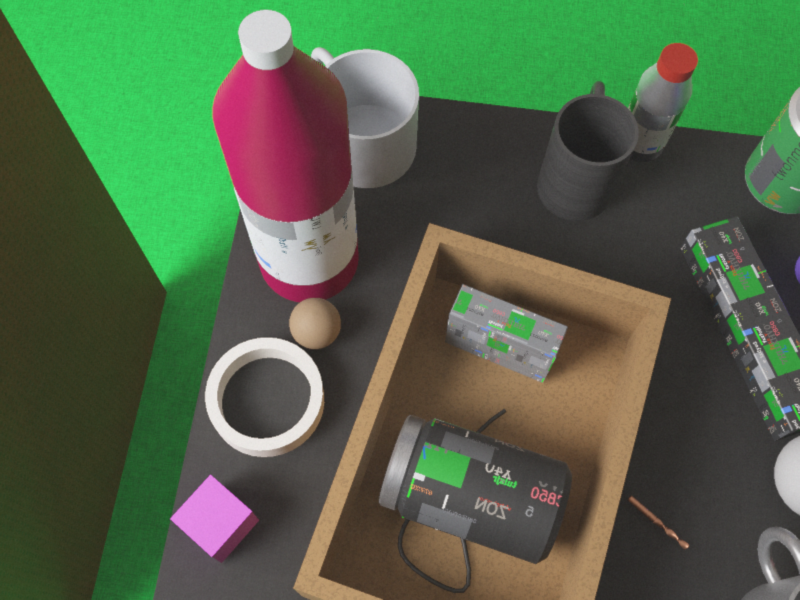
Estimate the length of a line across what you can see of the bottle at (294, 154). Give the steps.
Real size ≈ 8.4 cm
Edge pixels: (225, 160), (350, 150)
Apparent size = √((350 − 225)² + (160 − 150)²) = 125 px
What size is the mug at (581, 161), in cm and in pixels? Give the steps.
Real size ≈ 11.6 cm
Edge pixels: (556, 215), (611, 97)
Apparent size = √((611 − 556)² + (215 − 97)²) = 130 px
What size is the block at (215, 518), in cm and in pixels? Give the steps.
Real size ≈ 5.2 cm
Edge pixels: (191, 497), (240, 541)
Apparent size = √((240 − 191)² + (541 − 497)²) = 66 px
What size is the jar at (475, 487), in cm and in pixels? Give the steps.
Real size ≈ 12.9 cm
Edge pixels: (390, 459), (562, 517)
Apparent size = √((562 − 390)² + (517 − 459)²) = 182 px
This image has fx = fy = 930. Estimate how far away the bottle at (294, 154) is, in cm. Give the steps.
Distance from the camera = focal length × real size / apparent size = 930 × 8.4 / 125 = 62.5 cm
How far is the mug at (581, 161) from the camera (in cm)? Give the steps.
Distance from the camera = focal length × real size / apparent size = 930 × 11.6 / 130 = 83.0 cm
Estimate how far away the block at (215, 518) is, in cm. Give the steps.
Distance from the camera = focal length × real size / apparent size = 930 × 5.2 / 66 = 73.3 cm
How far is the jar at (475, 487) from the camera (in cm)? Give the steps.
Distance from the camera = focal length × real size / apparent size = 930 × 12.9 / 182 = 65.9 cm
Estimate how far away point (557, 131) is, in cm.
75.7
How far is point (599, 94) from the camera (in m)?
0.771
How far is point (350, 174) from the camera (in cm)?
67.1
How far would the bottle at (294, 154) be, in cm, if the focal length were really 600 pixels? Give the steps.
Distance from the camera = focal length × real size / apparent size = 600 × 8.4 / 125 = 40.3 cm
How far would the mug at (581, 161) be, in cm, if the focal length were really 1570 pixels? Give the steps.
Distance from the camera = focal length × real size / apparent size = 1570 × 11.6 / 130 = 140.1 cm
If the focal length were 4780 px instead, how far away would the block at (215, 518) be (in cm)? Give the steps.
Distance from the camera = focal length × real size / apparent size = 4780 × 5.2 / 66 = 376.6 cm
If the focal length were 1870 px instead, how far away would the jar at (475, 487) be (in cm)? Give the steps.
Distance from the camera = focal length × real size / apparent size = 1870 × 12.9 / 182 = 132.5 cm
